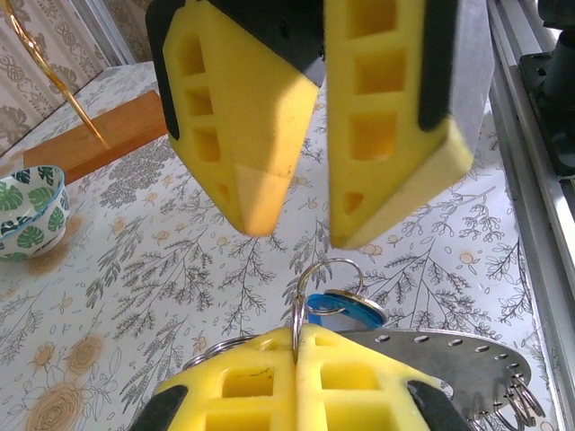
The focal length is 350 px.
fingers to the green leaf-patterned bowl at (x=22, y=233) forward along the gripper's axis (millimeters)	209
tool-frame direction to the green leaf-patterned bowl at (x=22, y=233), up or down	down
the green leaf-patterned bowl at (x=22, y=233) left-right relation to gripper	left
